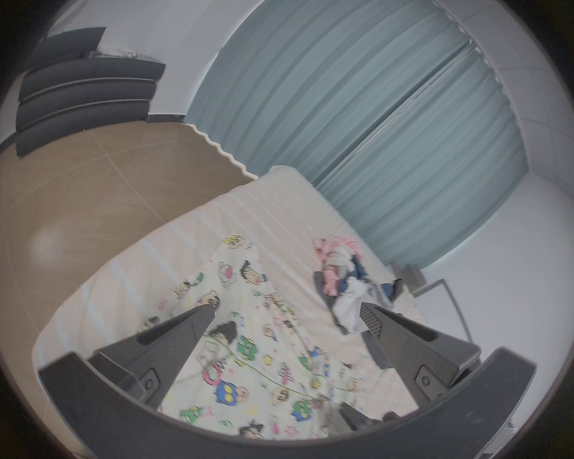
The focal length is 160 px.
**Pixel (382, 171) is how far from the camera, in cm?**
About 118.5 cm.

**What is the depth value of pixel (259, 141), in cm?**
About 133.9 cm.

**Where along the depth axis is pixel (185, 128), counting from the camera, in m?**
About 1.300 m.

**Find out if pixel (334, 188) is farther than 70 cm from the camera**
Yes.

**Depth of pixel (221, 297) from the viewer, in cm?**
About 27.4 cm.

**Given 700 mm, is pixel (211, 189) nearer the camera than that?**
No.

